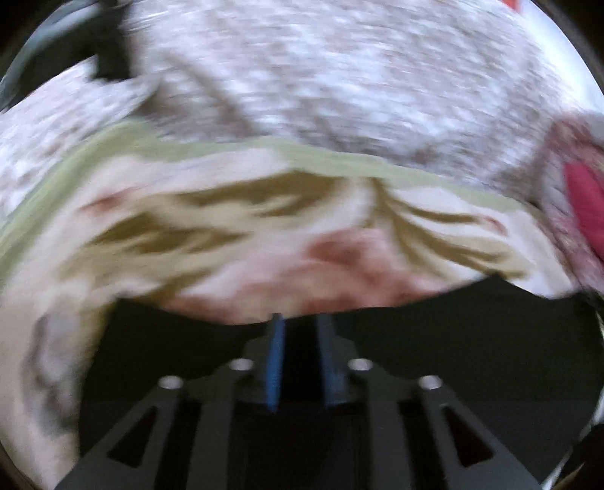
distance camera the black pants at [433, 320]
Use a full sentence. The distance between the lens and the black pants at [433, 320] is 13.5 centimeters.
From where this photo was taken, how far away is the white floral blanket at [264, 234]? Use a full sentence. The camera is separated from the white floral blanket at [264, 234] by 19.6 centimeters.
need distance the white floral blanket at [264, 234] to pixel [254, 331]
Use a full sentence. As the crow flies, the white floral blanket at [264, 234] to pixel [254, 331] is 9.4 centimeters.
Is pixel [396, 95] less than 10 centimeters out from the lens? Nope
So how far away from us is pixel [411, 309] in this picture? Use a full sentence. The range from the camera to pixel [411, 309] is 14.0 centimeters.
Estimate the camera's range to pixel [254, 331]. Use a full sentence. The distance between the lens and pixel [254, 331] is 12.6 centimeters.
